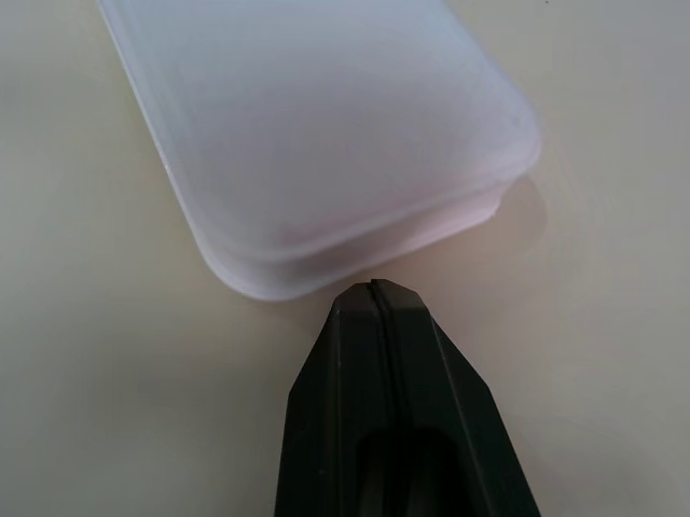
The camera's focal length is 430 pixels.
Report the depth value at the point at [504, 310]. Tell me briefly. Estimated at 0.100m.
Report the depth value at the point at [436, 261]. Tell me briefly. Estimated at 0.102m.
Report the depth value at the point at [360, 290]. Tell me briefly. Estimated at 0.077m.
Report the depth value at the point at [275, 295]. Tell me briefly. Estimated at 0.092m.
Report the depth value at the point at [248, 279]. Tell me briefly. Estimated at 0.093m.
